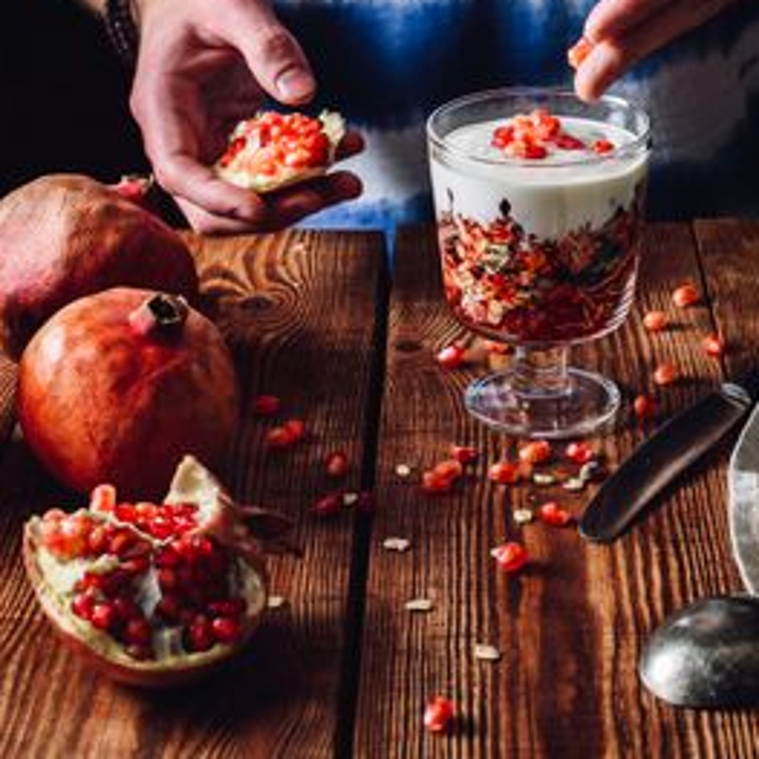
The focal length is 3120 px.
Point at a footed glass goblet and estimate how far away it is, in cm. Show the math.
Pixel: (541, 243)
Edges: (535, 90), (546, 437)
Span in pixels = √((546 - 535)² + (437 - 90)²) = 347 px
Physical span ≈ 12.9 cm
Depth = focal length · physical span / span in pixels = 3120 · 12.9 / 347 = 116.0 cm
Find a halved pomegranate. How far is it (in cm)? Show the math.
Pixel: (151, 581)
Edges: (27, 575), (264, 584)
Span in pixels = √((264 - 27)² + (584 - 575)²) = 237 px
Physical span ≈ 7.6 cm
Depth = focal length · physical span / span in pixels = 3120 · 7.6 / 237 = 100.1 cm
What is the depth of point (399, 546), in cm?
107.8
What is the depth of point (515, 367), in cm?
120.2
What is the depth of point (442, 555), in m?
1.08
